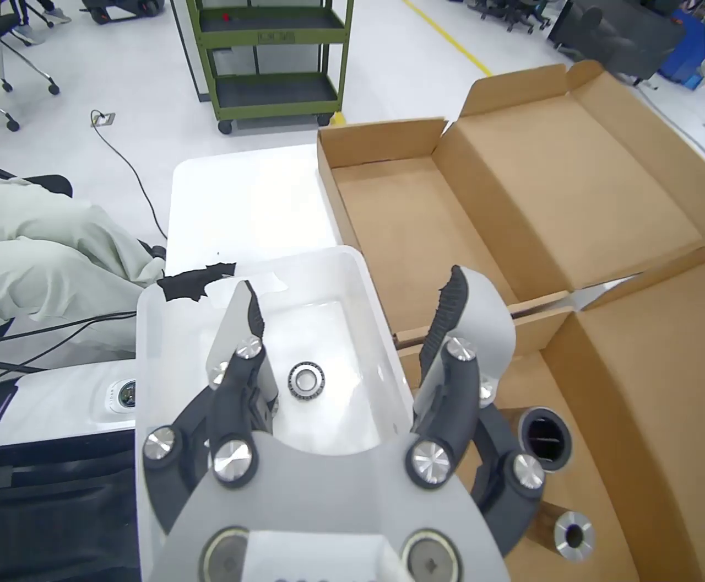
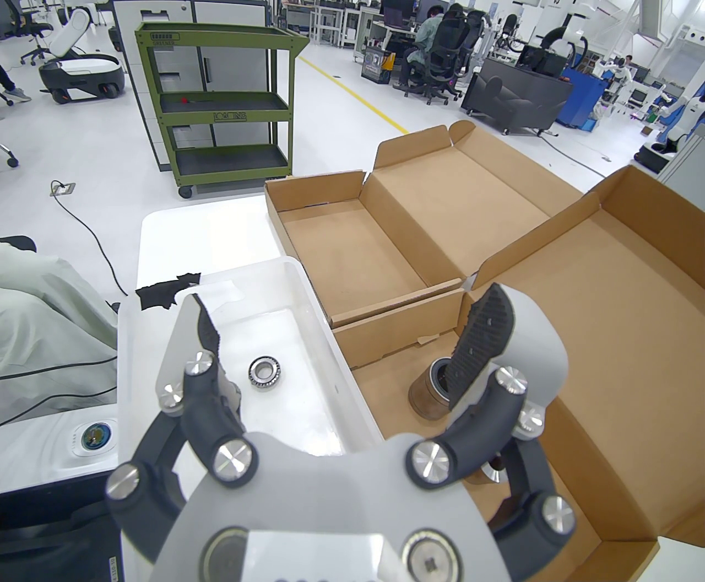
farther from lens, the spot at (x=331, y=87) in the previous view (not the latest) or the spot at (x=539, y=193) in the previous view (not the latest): The spot at (x=331, y=87) in the previous view (not the latest).
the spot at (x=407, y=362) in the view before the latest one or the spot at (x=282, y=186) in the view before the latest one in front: The spot at (x=407, y=362) in the view before the latest one.
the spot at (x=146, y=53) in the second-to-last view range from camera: 1694 mm.
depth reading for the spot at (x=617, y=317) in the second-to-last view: 236 mm.
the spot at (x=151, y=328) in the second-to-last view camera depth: 216 mm.
